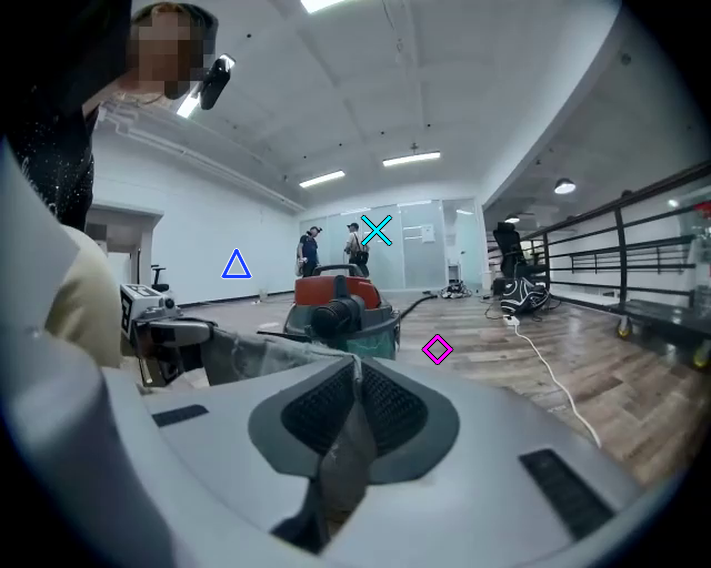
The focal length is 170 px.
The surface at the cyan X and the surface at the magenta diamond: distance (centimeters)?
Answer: 424 cm.
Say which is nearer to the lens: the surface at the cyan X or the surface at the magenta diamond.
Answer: The surface at the magenta diamond.
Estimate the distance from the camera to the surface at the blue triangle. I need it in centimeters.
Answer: 360 cm.
